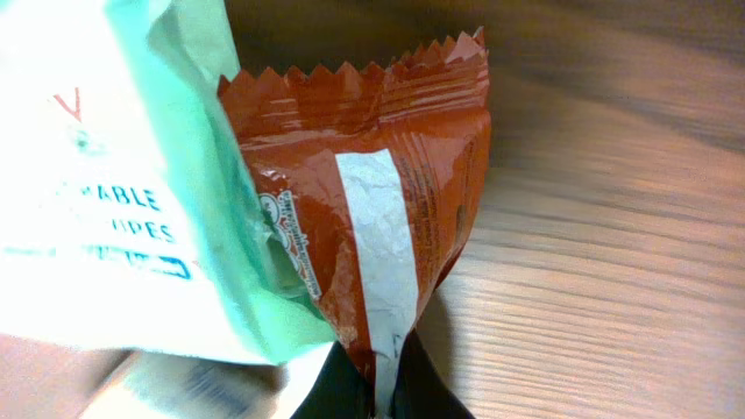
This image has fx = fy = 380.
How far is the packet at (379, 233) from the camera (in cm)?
7.3
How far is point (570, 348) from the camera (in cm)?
11.7
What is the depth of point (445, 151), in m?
0.075
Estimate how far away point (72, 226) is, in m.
0.100
